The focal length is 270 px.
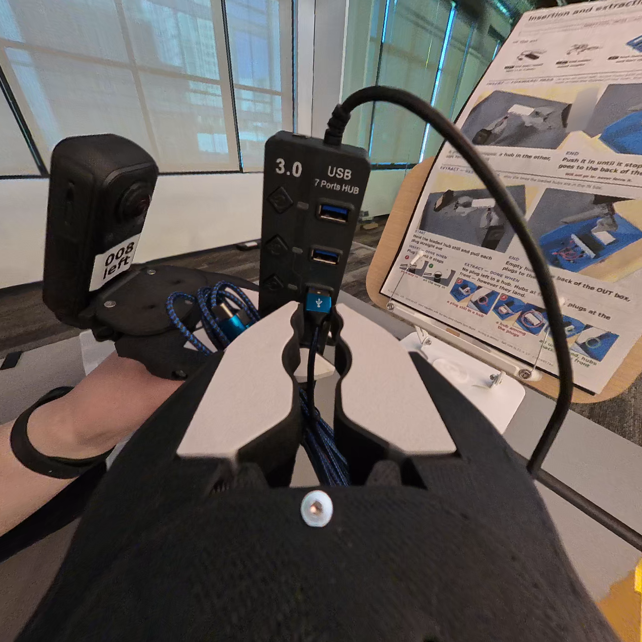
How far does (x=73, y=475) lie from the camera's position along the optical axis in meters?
0.202

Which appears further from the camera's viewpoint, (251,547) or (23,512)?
(23,512)

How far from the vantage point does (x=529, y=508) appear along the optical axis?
54mm

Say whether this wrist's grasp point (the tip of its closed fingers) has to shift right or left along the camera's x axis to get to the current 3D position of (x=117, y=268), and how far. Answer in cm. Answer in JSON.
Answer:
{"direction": "left", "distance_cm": 12.7}

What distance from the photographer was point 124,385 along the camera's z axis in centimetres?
17.5

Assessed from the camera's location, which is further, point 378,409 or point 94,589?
point 378,409

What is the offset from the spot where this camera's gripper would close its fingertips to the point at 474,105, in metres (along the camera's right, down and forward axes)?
(0.212, -0.290, 0.226)

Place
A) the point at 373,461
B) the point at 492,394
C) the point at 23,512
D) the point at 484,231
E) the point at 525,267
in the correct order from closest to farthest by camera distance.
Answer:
the point at 373,461 → the point at 23,512 → the point at 525,267 → the point at 484,231 → the point at 492,394

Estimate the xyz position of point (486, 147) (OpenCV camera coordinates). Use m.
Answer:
(0.216, -0.226, 0.352)

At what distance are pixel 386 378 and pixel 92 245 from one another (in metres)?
0.155

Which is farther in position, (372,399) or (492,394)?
(492,394)

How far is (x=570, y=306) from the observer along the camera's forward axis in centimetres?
30.0

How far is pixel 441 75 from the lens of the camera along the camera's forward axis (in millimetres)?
4353

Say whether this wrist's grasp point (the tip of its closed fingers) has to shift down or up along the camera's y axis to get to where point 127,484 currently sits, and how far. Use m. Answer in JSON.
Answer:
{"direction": "down", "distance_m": 0.042}

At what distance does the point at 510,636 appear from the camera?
37 mm

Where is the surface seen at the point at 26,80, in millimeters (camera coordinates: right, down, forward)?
(-1866, -1523, 1705)

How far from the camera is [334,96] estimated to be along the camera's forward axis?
277.4 centimetres

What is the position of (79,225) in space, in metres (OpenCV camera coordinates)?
(-0.115, -0.046, 0.128)

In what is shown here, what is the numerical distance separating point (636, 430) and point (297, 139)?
2.004 metres

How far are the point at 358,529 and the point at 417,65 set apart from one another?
18.203 ft

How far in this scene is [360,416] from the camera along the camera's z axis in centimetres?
7.2

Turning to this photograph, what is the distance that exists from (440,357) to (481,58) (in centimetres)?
690.3

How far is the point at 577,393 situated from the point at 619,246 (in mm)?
158

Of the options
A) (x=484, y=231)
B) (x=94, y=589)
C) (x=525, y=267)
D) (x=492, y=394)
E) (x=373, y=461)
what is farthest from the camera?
(x=492, y=394)

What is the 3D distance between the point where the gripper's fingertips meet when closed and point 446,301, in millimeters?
300

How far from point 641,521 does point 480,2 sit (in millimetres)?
6508

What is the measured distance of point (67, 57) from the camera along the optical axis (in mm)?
1780
